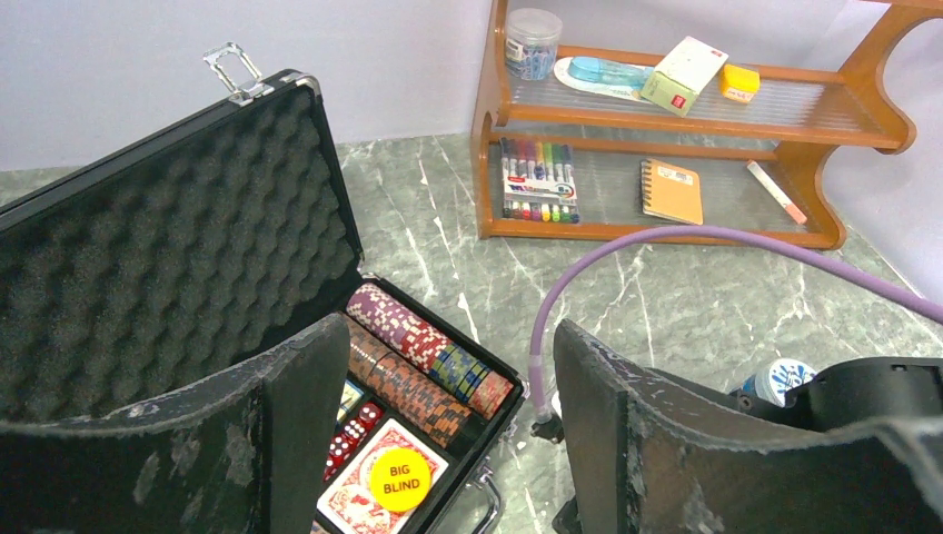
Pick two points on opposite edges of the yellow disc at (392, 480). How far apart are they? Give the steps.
Real size ≈ 4.8 cm
Endpoints: (370, 480), (430, 480)
Apparent size = 430 - 370 = 60 px
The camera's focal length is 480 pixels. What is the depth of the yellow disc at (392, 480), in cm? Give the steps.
Distance = focal length × real size / apparent size = 480 × 4.8 / 60 = 38.4 cm
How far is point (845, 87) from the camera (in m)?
0.620
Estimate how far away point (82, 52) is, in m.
0.496
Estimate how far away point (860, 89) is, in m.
0.601
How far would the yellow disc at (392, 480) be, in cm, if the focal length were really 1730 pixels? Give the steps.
Distance = focal length × real size / apparent size = 1730 × 4.8 / 60 = 138.4 cm
